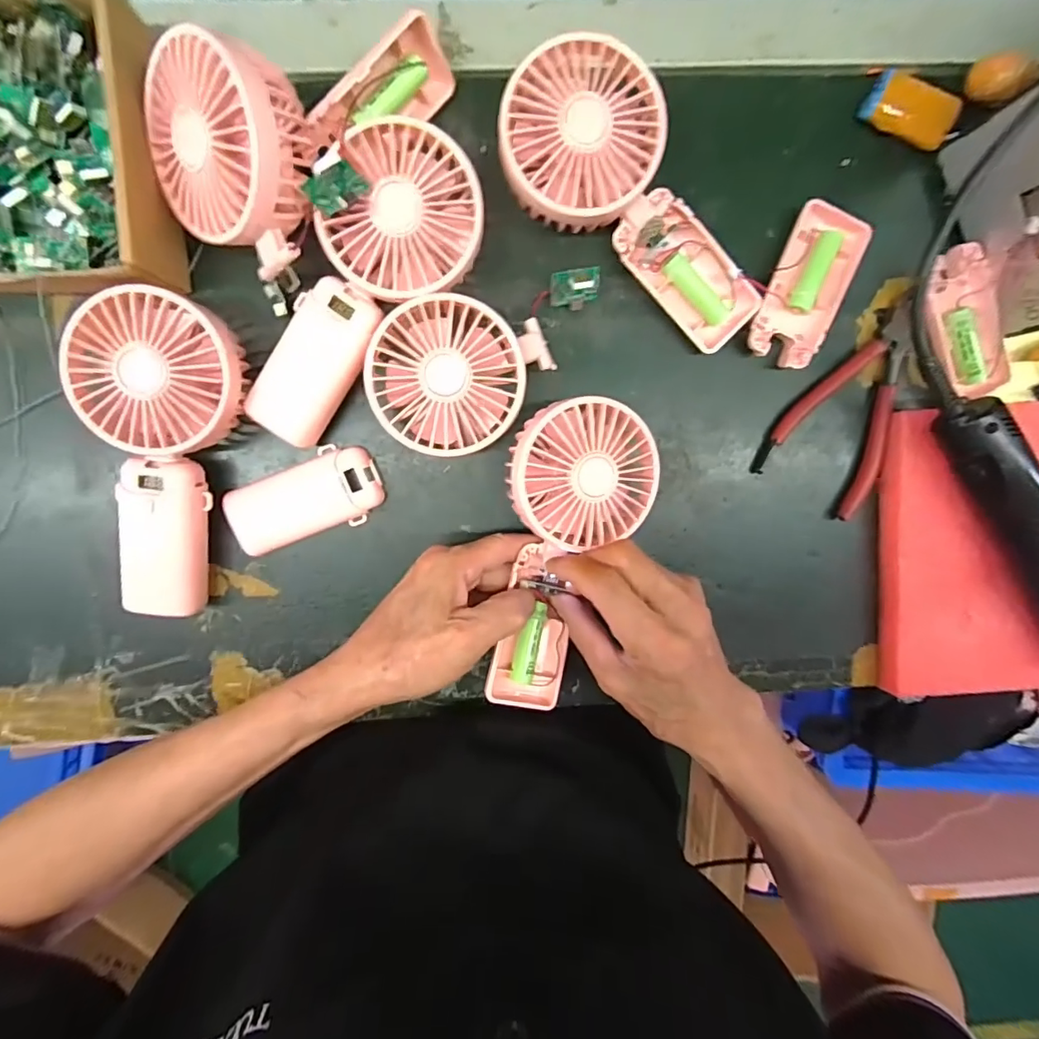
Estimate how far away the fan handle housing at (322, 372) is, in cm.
31.2
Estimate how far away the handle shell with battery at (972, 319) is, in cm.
33.6
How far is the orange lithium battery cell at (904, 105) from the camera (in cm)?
32.2
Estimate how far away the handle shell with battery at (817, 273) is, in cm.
33.5
